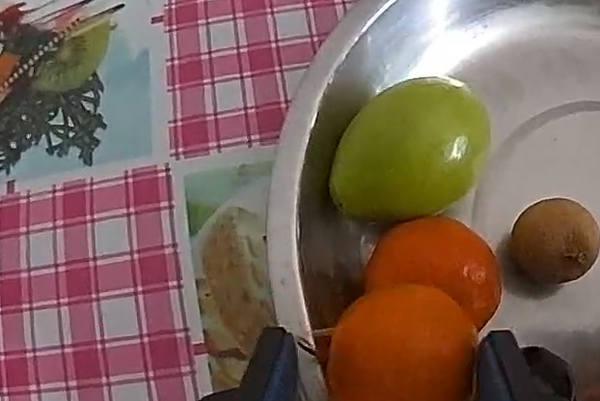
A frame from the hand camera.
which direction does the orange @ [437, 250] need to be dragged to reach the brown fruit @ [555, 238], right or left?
right
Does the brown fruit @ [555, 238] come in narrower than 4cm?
yep
